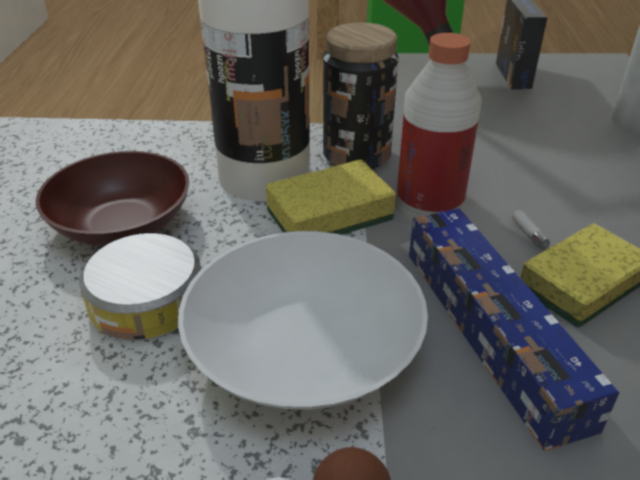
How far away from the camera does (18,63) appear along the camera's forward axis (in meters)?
2.477

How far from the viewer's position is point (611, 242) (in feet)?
1.644

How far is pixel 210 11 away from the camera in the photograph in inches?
19.56

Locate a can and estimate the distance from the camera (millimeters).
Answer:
(138, 285), 448 millimeters

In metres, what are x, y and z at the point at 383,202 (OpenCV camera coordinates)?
(0.054, -0.032, 0.549)

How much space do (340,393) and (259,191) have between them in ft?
0.778

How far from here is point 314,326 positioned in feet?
1.509

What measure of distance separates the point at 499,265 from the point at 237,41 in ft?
0.849

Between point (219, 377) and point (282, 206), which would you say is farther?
point (282, 206)

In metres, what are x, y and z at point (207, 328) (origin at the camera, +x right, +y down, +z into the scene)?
(-0.076, 0.060, 0.437)

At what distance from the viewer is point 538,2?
3040 mm

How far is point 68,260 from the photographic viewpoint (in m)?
0.524

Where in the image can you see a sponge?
(584, 274)

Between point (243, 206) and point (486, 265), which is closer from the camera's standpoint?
point (486, 265)

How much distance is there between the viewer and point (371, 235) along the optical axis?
0.550 meters

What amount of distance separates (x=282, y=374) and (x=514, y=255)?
0.223 m

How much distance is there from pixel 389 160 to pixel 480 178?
3.56 inches

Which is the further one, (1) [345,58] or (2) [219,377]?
(1) [345,58]

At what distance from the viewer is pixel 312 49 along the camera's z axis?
8.490 ft
